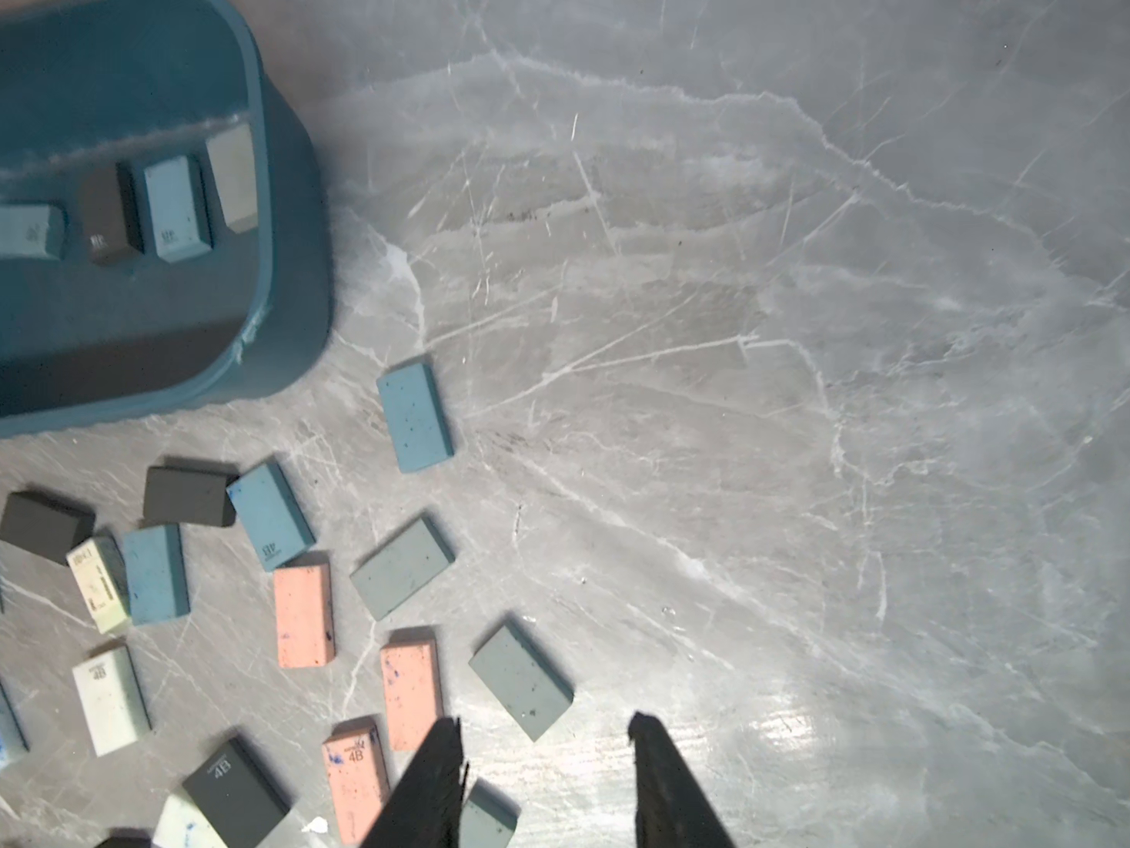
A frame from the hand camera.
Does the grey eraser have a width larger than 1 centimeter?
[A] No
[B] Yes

B

